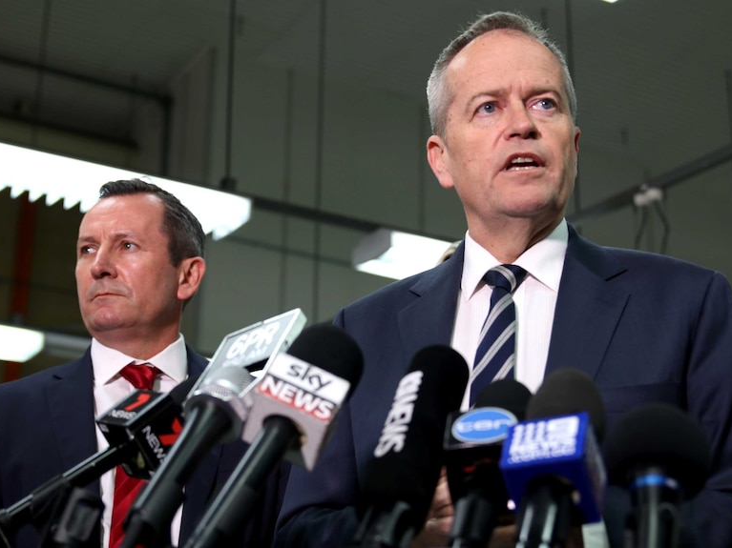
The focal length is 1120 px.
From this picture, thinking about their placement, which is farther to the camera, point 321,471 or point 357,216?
point 357,216

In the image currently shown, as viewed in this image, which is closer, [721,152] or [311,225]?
[721,152]

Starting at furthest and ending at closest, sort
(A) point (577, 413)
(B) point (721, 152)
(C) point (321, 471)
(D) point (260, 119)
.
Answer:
(D) point (260, 119)
(B) point (721, 152)
(C) point (321, 471)
(A) point (577, 413)

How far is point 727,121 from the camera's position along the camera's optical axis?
8201mm

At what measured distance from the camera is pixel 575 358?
159 centimetres

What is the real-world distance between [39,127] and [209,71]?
5.21 feet

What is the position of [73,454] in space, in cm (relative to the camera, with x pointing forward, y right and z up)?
(223, -58, -36)

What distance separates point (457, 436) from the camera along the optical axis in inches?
41.1

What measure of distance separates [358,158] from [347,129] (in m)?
0.26

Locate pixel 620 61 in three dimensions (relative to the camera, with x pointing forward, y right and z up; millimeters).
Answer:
(7571, 1728, 1443)

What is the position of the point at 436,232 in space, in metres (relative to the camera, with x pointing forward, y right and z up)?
(9.09, 0.57, 0.34)

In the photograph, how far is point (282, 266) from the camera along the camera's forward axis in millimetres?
9059

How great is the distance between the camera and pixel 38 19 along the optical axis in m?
7.67

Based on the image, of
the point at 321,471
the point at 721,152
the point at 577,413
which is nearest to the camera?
the point at 577,413

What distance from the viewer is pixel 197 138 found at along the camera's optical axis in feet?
27.7

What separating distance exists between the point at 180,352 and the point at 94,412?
0.26 m

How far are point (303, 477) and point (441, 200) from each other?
7.47m

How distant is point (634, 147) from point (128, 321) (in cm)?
690

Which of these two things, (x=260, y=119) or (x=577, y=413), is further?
(x=260, y=119)

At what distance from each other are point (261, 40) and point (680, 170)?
10.2 feet

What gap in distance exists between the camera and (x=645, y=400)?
4.99 ft

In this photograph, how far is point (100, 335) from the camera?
2.49 metres

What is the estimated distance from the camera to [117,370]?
2.45 meters
